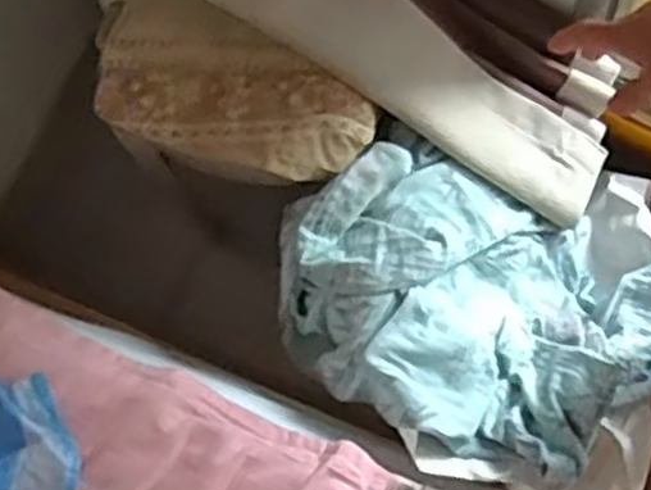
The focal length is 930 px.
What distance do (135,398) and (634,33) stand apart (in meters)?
0.576

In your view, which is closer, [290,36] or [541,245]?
[290,36]

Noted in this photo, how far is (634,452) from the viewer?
0.968 m

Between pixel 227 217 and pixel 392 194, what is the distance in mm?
493

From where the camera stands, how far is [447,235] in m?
0.998

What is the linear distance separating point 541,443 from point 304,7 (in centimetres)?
50.2

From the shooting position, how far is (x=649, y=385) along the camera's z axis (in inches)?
37.86

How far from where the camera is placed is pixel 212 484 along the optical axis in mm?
892

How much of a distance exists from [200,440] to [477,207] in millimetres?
381

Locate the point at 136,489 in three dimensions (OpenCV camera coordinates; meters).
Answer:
(-0.170, 0.223, 0.889)

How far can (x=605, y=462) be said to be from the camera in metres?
0.994

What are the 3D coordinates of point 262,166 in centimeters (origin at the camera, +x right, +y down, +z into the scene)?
(-6.2, -8.0, 96.9)

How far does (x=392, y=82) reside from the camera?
3.255 ft

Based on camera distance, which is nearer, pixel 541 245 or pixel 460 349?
pixel 460 349

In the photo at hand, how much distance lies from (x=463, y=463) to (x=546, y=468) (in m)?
0.085

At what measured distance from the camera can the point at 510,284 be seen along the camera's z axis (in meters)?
1.054

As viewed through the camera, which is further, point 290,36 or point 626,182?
point 626,182

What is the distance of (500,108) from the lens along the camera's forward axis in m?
1.043

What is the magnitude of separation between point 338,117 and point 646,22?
430 millimetres

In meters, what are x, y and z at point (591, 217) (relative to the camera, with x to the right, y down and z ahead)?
(0.317, -0.033, 1.085)

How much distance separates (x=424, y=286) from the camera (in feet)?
3.242
